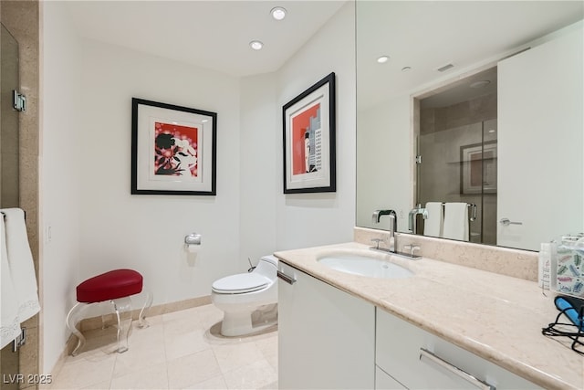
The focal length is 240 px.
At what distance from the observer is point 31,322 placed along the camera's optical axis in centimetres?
134

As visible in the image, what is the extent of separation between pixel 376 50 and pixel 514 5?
0.69 meters

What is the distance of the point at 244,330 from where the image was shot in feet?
6.61

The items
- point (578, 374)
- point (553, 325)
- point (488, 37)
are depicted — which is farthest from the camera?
point (488, 37)

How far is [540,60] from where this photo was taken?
36.8 inches

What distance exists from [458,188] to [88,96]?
2.78 m

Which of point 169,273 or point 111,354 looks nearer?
point 111,354

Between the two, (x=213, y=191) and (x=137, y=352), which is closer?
(x=137, y=352)

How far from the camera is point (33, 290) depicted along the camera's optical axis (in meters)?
1.20

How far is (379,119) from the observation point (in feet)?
5.15

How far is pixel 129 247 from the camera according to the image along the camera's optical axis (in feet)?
7.25

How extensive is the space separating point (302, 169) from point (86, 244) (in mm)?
1928

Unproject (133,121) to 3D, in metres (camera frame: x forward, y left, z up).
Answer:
(2.19, 1.42, 0.65)

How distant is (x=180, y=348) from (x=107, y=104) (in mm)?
2102

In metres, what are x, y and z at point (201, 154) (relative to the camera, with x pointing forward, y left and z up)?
(2.50, 0.93, 0.41)

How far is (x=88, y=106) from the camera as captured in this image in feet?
6.73

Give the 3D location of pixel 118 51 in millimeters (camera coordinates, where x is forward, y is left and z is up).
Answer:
(2166, 1541, 1270)

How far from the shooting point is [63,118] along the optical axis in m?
1.70

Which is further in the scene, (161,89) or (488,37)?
(161,89)

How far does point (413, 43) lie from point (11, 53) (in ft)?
7.23

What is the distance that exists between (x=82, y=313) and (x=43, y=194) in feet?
3.93

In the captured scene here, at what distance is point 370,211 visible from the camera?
5.27 ft

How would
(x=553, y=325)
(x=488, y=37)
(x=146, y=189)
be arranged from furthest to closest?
(x=146, y=189) > (x=488, y=37) > (x=553, y=325)
